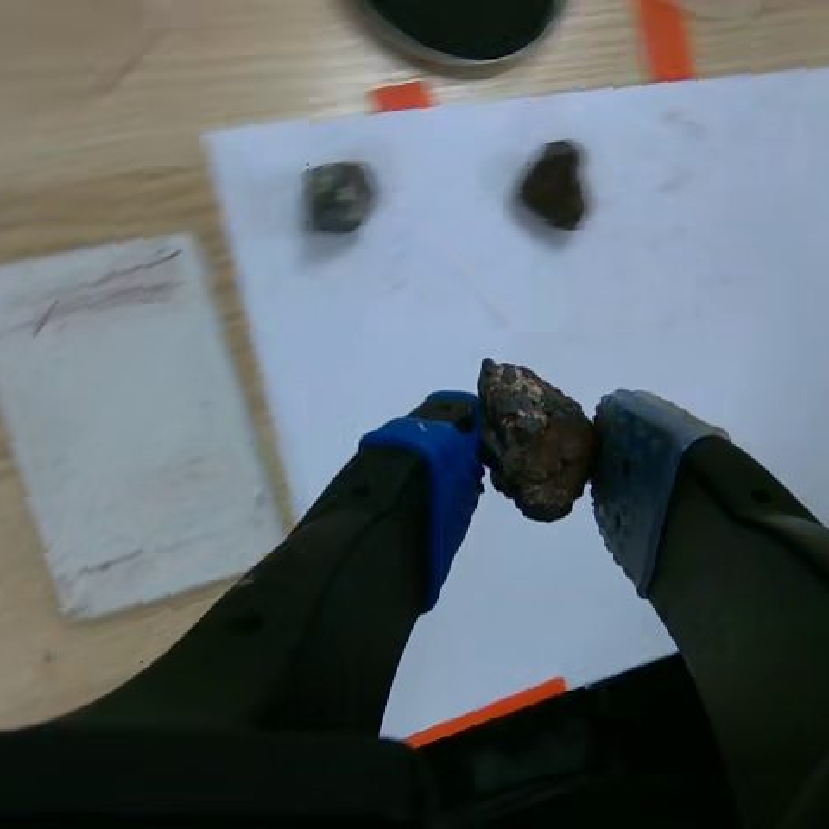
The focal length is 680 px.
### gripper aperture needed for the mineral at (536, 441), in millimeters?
Probably around 22 millimeters.

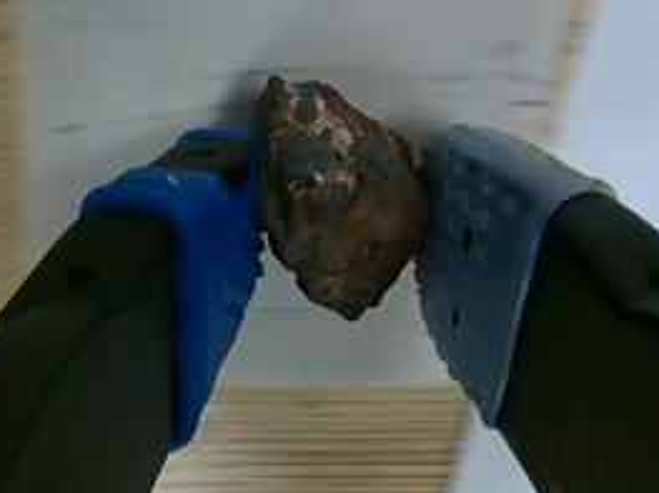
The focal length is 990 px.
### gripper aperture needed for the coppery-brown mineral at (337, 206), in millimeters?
Probably around 21 millimeters.

